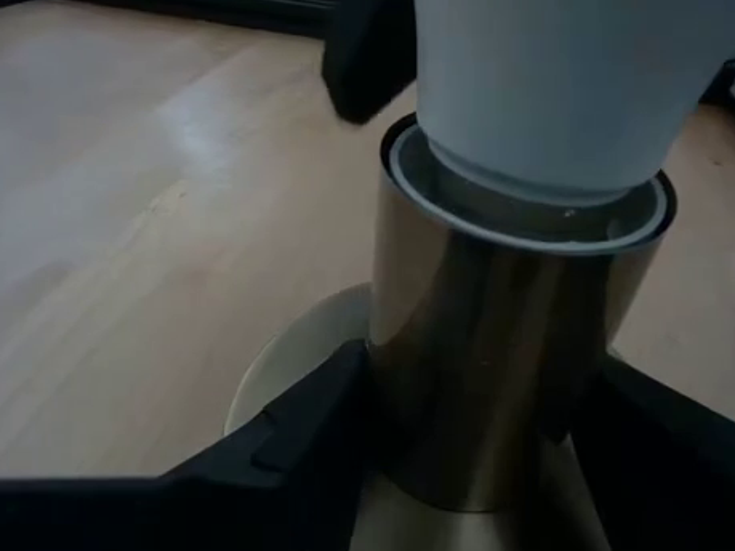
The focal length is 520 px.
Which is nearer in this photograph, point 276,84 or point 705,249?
point 705,249

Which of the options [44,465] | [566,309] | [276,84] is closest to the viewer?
[566,309]

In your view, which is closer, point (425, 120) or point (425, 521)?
point (425, 120)

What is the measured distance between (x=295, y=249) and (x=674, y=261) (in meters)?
0.139

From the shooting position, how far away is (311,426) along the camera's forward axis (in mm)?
70

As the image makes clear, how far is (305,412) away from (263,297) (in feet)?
0.296

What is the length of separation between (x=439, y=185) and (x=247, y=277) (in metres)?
0.111

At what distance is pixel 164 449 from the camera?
12.2cm

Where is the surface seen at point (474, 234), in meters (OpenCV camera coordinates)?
(0.013, -0.005, 0.060)

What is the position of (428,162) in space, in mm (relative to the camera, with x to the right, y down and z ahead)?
(9, -16, 71)

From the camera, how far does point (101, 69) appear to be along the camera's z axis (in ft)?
0.986

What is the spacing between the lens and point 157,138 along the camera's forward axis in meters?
0.239

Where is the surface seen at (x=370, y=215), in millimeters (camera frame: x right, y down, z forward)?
(2, -23, 198)

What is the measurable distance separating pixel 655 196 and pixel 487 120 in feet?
0.093

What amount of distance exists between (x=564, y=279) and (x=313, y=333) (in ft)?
0.264

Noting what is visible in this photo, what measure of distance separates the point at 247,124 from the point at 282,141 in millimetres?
24

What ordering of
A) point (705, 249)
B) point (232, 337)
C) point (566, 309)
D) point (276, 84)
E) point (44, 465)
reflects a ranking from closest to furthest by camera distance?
point (566, 309), point (44, 465), point (232, 337), point (705, 249), point (276, 84)

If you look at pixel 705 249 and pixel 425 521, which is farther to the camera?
pixel 705 249

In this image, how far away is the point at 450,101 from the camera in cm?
5.9

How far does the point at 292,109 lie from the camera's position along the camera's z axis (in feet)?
0.888

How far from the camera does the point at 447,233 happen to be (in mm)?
62

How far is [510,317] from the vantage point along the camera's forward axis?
2.58 inches

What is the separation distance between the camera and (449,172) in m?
0.065
